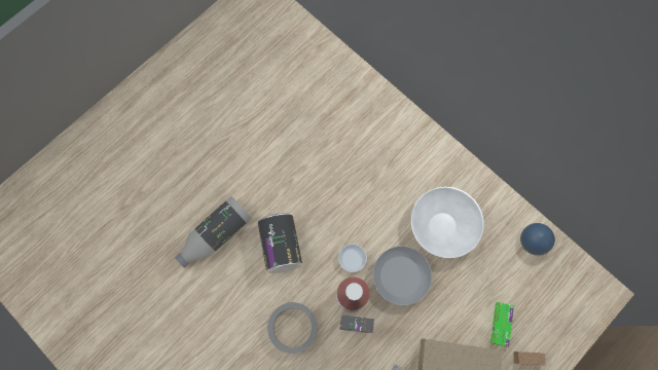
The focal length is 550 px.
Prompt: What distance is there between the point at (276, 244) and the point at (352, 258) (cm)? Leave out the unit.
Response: 16.9

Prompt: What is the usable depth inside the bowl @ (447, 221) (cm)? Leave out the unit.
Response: 4.9

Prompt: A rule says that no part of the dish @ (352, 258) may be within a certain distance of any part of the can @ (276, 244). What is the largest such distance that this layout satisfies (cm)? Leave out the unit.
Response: 7.6

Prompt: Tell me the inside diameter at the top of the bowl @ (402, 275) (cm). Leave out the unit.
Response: 11.7

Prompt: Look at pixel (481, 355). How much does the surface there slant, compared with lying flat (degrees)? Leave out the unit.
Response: 0

